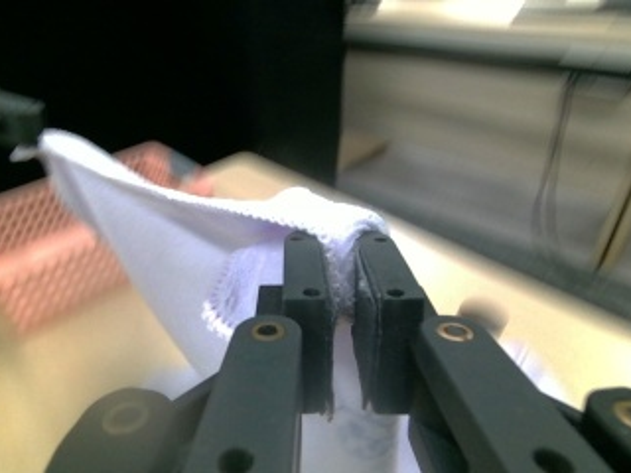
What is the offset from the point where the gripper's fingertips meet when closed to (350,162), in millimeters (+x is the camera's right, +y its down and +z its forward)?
(165, -373, 2024)

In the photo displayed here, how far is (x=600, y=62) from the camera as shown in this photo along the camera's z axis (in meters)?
1.169

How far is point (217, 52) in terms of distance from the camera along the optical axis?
1116 mm

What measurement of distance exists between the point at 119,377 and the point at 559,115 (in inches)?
54.45

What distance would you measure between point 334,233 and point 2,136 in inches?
9.74

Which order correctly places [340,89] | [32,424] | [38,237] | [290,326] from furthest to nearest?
[340,89]
[38,237]
[32,424]
[290,326]

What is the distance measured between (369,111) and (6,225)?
143.7 cm

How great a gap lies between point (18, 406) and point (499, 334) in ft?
1.590

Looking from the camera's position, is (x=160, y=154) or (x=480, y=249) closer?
(x=160, y=154)

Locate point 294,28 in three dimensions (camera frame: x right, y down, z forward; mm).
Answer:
(-61, -605, 1240)

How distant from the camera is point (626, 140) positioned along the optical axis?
48.55 inches

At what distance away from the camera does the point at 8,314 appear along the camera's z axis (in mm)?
456

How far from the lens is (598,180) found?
132.8cm

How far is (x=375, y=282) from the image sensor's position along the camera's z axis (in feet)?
0.272

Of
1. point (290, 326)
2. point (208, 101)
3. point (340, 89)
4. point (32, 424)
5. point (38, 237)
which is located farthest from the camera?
point (340, 89)

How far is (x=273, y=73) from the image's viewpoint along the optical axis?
1.264 m

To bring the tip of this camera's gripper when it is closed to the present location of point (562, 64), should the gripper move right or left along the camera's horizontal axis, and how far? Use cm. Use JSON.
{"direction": "right", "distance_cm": 68.6}

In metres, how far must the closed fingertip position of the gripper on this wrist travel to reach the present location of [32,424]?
0.419

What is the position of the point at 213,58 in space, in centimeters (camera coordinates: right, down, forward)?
(-26.8, -47.0, 111.5)

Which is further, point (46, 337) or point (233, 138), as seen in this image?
point (233, 138)

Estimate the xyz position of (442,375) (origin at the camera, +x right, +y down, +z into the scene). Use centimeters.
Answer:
(1.8, 2.0, 6.2)

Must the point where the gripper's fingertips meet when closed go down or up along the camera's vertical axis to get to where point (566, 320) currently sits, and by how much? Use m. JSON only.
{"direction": "down", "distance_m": 0.081}

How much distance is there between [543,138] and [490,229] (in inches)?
15.85

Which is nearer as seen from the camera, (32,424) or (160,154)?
(32,424)

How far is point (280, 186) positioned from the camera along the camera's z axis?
2.429 ft

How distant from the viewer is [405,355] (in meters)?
0.079

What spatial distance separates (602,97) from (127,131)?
1.280 meters
